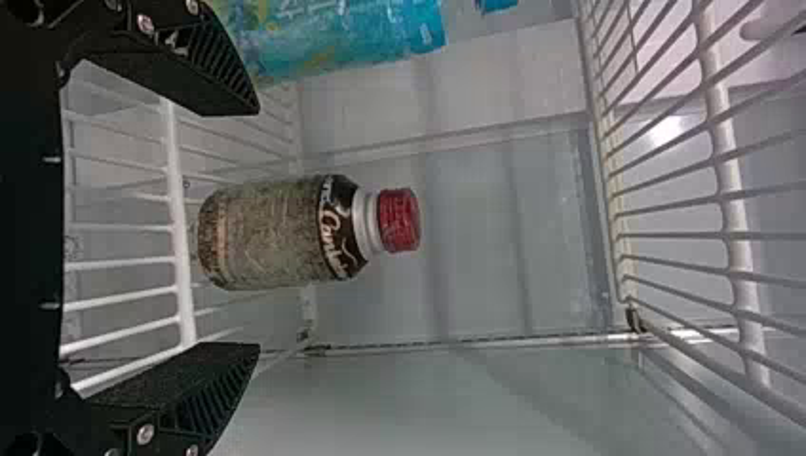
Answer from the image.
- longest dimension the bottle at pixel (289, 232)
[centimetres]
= 13
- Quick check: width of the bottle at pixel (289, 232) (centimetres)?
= 6
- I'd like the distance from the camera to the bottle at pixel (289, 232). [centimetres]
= 23
